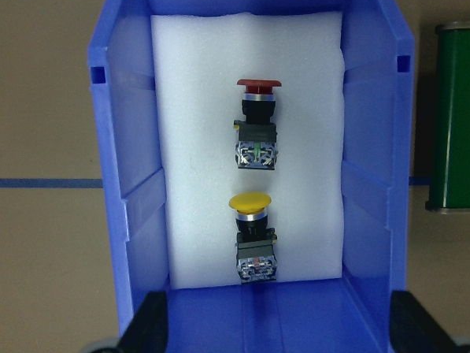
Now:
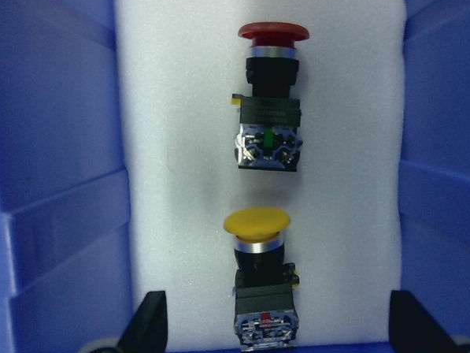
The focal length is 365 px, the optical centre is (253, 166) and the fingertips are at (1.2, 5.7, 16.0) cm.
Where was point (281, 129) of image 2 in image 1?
[264, 144]
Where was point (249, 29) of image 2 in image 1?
[244, 83]
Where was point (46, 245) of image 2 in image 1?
[138, 216]
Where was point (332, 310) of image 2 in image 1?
[299, 257]
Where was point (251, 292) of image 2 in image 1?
[247, 245]
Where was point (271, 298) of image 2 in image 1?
[259, 248]
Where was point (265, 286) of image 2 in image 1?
[256, 241]
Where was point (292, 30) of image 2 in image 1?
[270, 85]
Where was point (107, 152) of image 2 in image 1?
[154, 159]
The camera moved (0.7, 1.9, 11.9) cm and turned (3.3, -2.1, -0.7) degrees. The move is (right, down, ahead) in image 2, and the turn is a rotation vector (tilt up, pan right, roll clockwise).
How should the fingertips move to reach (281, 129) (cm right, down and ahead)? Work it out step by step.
Same point in image 1: (264, 144)
Lens distortion: small
Without the rotation = (264, 144) rotated by (-3.3, 2.1, 0.7) degrees = (278, 165)
Disparity in y = 165 - 129 = 36 px
Pixels from centre = 165 - 166 = -1 px
Depth = (focal length * move down - pixels from centre * move ahead) / disparity = (365 * 1.9 - (-1) * 11.9) / 36 = (693.5 - (-11.9)) / 36 = 705.4 / 36 = 19.6 cm
Right of the camera = (x - centre x) * depth / focal length = (281 - 253) * 19.6 / 365 = 1.5 cm
Down from the camera = (y - centre y) * depth / focal length = (129 - 166) * 19.6 / 365 = -2.0 cm
Offset = (right, down, depth) - fingertips = (1.5, -2.0, 19.6) - (1.2, 5.7, 16.0) = (0.3, -7.7, 3.6) cm
If I closed now, would that point be between the fingertips? no
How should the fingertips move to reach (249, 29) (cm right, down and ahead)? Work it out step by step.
Same point in image 1: (244, 83)
Lens distortion: small
Without the rotation = (244, 83) rotated by (-3.3, 2.1, 0.7) degrees = (258, 105)
Disparity in y = 105 - 29 = 76 px
Pixels from centre = 105 - 166 = -61 px
Depth = (focal length * move down - pixels from centre * move ahead) / disparity = (365 * 1.9 - (-61) * 11.9) / 76 = (693.5 - (-725.9)) / 76 = 1419.4 / 76 = 18.7 cm
Right of the camera = (x - centre x) * depth / focal length = (249 - 253) * 18.7 / 365 = -0.2 cm
Down from the camera = (y - centre y) * depth / focal length = (29 - 166) * 18.7 / 365 = -7.0 cm
Offset = (right, down, depth) - fingertips = (-0.2, -7.0, 18.7) - (1.2, 5.7, 16.0) = (-1.4, -12.7, 2.7) cm
If I closed now, would that point be between the fingertips? no
